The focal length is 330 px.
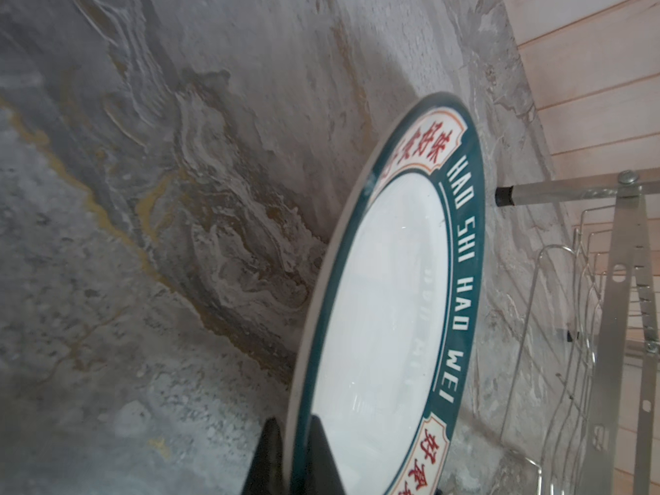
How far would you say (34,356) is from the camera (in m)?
0.080

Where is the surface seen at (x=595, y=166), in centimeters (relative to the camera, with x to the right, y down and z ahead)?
(30.2, -8.8, 41.4)

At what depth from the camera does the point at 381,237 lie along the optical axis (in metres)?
0.137

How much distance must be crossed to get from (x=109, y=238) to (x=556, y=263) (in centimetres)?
48.3

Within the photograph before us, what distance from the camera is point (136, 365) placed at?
0.098 metres

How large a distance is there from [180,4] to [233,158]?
5.0cm

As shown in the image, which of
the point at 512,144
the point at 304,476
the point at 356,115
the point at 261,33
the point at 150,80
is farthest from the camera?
the point at 512,144

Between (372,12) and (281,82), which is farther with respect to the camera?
(372,12)

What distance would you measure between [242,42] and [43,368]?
120 mm

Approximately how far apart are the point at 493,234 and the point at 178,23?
10.85 inches

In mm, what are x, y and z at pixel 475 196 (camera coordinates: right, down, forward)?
(72, -24, 176)

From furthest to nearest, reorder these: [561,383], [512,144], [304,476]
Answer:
[561,383] → [512,144] → [304,476]

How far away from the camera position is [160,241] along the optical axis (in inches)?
4.04

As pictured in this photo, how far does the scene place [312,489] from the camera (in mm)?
67

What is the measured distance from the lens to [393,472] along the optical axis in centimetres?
16.9

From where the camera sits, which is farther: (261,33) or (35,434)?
(261,33)

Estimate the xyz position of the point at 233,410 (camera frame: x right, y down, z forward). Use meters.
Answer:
(-0.037, 0.058, 0.122)

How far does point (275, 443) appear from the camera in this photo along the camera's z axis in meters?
0.078

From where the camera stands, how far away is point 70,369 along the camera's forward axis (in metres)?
0.086

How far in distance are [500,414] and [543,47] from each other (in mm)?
317

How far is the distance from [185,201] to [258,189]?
1.18 inches

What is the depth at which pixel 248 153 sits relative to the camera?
0.125 m

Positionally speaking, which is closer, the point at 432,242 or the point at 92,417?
the point at 92,417
